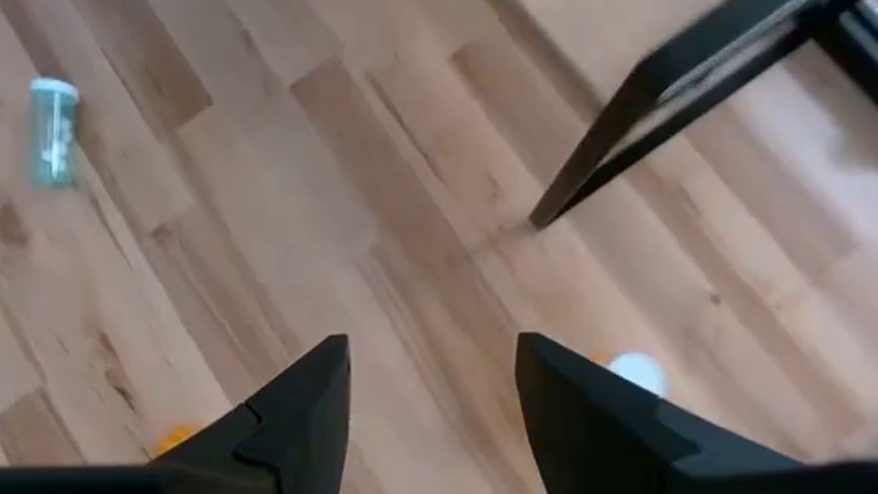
After exchanging the two side halves of this picture, would the left half contain the green medicine bottle at pixel (56, 94)?
Answer: No.
To tow the green medicine bottle at pixel (56, 94) toward the nearer side edge of the picture, do you pull it left?
Answer: Yes.
